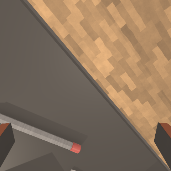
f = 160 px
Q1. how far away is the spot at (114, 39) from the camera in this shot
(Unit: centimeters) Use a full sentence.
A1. The camera sees the spot at (114, 39) at a depth of 80.1 centimeters.

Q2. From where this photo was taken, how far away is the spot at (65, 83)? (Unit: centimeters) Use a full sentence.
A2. The spot at (65, 83) is at a depth of 15.7 centimeters.

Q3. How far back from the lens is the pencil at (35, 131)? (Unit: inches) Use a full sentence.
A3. Measured from the camera, the pencil at (35, 131) is 6.5 inches away.

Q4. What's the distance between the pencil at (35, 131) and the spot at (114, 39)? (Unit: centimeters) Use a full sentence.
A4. The vector from the pencil at (35, 131) to the spot at (114, 39) has a length of 72.7 centimeters.

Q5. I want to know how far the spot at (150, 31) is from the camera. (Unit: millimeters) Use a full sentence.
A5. Along the camera's viewing axis, the spot at (150, 31) is 801 millimeters out.

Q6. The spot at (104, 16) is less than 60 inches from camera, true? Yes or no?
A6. Yes

